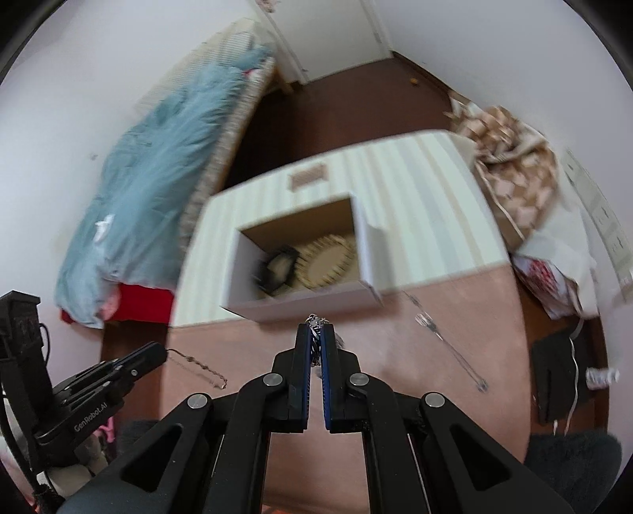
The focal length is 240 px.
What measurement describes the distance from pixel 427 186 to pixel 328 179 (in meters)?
0.173

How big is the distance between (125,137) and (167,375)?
216.2 cm

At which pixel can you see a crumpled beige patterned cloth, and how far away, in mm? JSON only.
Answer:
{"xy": [510, 170], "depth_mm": 504}

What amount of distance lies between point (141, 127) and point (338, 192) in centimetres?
213.9

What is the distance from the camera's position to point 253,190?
1.610ft

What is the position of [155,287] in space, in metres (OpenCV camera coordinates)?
(-0.376, 0.043, 0.490)

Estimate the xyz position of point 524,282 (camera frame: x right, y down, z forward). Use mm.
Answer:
(589, 38, 498)

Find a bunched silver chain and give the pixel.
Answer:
(315, 328)

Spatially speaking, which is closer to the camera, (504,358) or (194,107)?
(504,358)

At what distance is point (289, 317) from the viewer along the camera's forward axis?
0.314 metres

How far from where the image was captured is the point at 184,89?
1340mm

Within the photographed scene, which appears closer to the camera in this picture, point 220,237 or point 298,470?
point 298,470

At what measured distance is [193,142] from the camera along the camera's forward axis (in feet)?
2.059

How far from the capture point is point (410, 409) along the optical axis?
6.3 centimetres

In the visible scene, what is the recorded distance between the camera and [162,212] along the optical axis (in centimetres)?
49.4

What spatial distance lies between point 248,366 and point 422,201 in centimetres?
33.7

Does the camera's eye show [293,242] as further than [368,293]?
Yes

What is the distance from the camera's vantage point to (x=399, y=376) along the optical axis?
0.234 metres

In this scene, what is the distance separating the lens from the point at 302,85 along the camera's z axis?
187.0 centimetres
